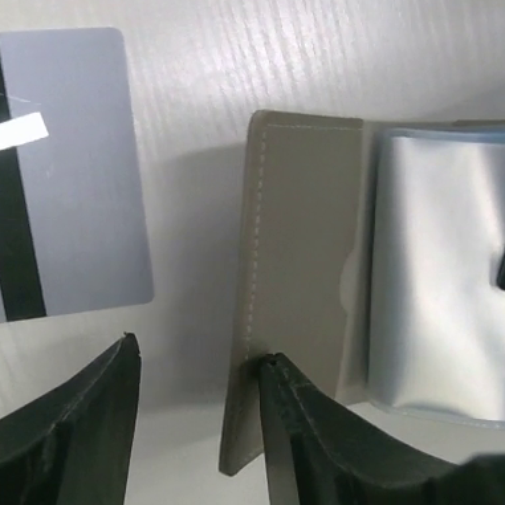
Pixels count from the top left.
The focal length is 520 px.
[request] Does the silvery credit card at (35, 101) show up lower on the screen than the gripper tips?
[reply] No.
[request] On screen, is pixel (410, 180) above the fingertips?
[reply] Yes.
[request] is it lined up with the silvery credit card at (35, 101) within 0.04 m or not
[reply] No
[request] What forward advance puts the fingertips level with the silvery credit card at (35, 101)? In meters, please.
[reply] 0.062 m in the pointing direction.
